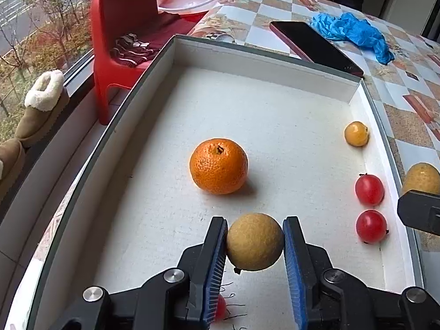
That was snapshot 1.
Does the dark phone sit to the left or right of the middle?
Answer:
Right.
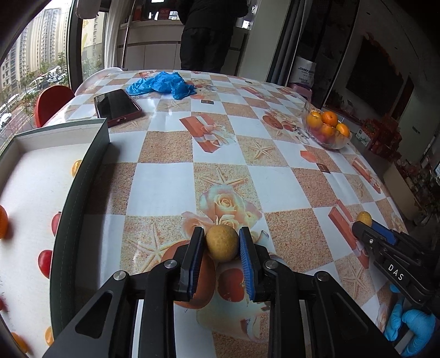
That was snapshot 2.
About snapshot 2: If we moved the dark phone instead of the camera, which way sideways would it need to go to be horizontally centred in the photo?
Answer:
Right.
